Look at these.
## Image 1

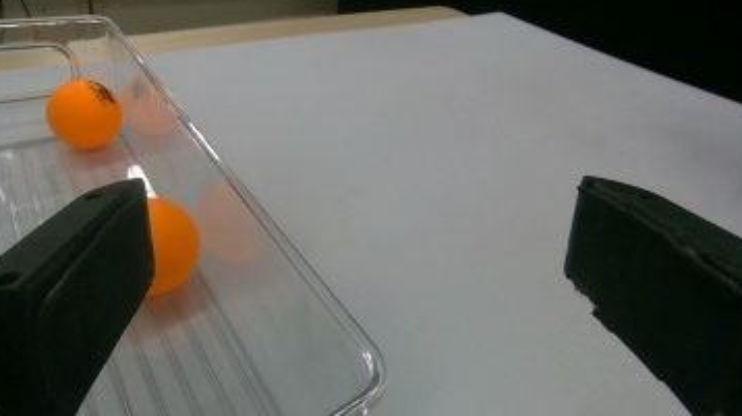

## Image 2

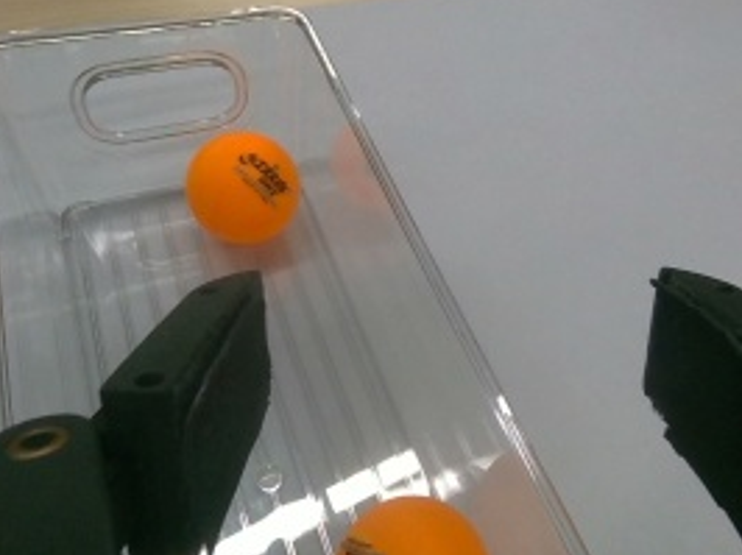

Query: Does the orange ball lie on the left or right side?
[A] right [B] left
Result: [B] left
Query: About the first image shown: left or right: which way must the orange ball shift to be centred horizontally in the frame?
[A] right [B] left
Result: [A] right
